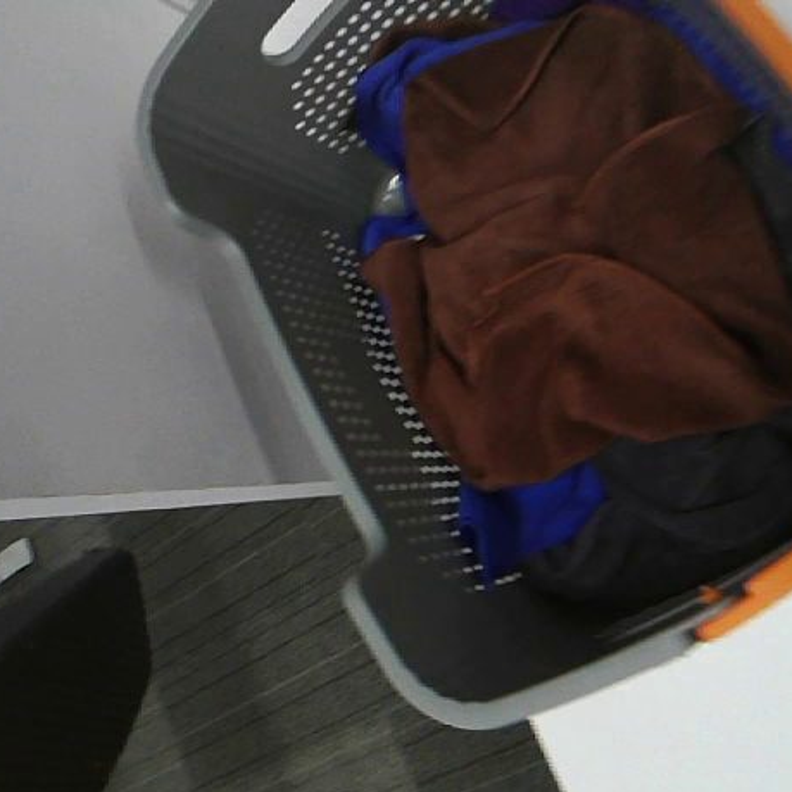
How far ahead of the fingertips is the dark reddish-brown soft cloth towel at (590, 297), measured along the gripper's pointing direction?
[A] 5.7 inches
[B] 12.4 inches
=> [B]
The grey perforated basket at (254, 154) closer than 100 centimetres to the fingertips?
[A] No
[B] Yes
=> [B]
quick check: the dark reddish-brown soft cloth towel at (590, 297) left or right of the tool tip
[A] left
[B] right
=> [B]
